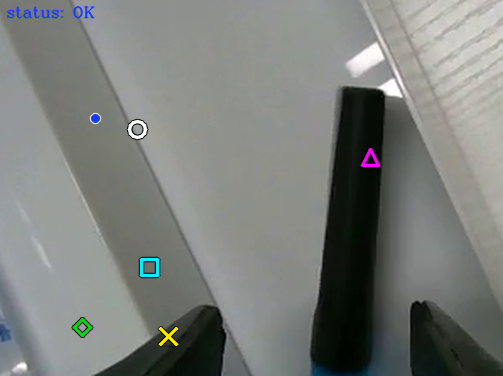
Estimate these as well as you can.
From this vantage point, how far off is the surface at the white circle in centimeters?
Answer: 22.2
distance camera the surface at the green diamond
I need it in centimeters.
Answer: 23.5
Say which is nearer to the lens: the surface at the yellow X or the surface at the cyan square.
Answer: surface at the yellow X
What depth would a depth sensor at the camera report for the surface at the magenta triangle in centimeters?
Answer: 17.3
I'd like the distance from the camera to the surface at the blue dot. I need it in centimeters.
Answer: 20.9
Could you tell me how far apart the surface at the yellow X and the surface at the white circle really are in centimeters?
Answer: 11.2
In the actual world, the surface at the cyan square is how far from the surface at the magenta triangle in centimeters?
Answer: 7.2
